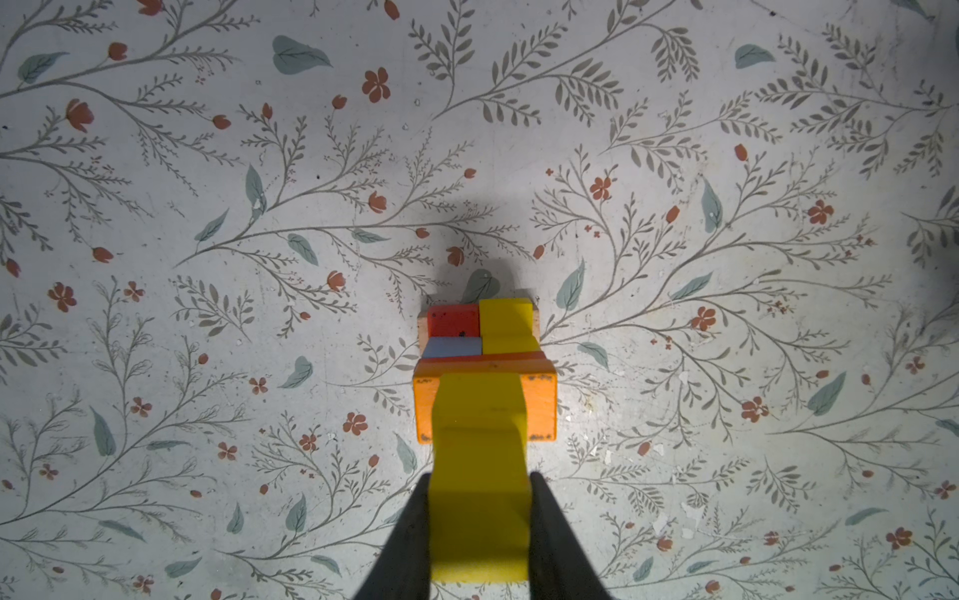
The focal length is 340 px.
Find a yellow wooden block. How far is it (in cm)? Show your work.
Pixel: (504, 313)
Endpoints: (480, 318), (532, 316)
Apparent size = √((532 − 480)² + (318 − 316)²) = 52 px
Physical size ≈ 2.9 cm
Distance = focal length × physical size ÷ apparent size = 340 × 2.9 ÷ 52 = 19.0 cm
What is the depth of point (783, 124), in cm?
19.9
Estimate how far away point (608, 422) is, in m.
0.236
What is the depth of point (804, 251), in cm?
21.4
